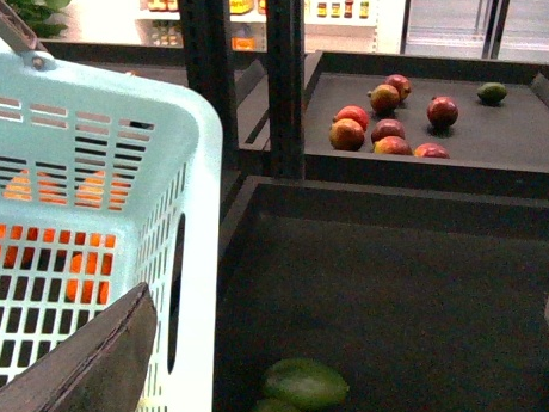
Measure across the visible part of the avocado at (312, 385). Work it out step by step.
Physical size: about 9.2 cm
Edge pixels: (268, 369), (344, 398)
Size in the image = sqrt((344 - 268)^2 + (398 - 369)^2) = 81 px
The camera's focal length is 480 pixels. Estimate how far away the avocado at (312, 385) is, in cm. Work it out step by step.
Distance from the camera = focal length * physical size / size in the image = 480 * 9.2 / 81 = 54.5 cm
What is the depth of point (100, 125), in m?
0.33
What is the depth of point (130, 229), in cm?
43.2
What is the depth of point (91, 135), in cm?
33.4
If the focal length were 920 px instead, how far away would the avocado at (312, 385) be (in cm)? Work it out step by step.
Distance from the camera = focal length * physical size / size in the image = 920 * 9.2 / 81 = 104.5 cm
